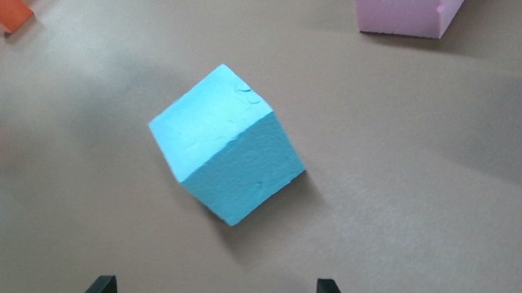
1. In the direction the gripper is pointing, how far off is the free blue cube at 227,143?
1.7 cm
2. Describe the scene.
A light blue cube sits near the middle of a plain grey-brown surface. Part of a purple block shows at the top right, and part of an orange-red object is at the top left. Two dark tips, probably the gripper's, poke in at the bottom edge.
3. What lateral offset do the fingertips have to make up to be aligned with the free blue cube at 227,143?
right by 0.3 cm
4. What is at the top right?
Part of a purple block
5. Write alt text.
A light blue cube on a plain grey-brown surface, with parts of a purple block and an orange-red object at the edges.
